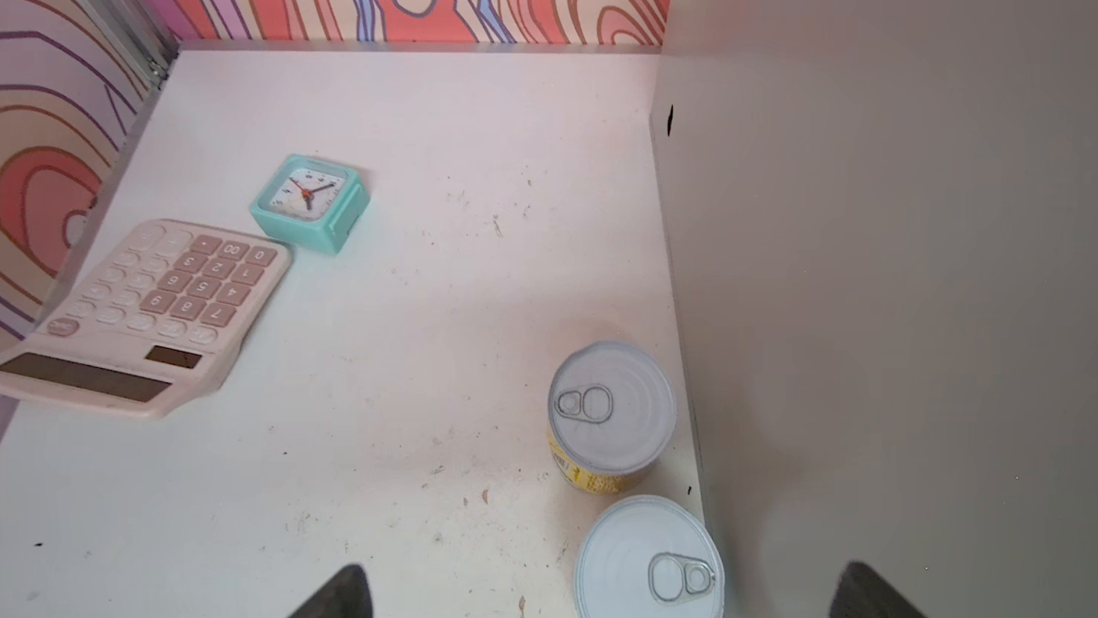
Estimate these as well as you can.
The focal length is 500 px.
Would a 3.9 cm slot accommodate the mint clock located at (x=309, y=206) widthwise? Nope.
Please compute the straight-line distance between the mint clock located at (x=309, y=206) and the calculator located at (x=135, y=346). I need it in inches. Approx. 5.4 in.
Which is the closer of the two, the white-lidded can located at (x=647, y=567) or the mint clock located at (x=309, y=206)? The white-lidded can.
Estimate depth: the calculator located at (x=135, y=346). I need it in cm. Approx. 32.1 cm.
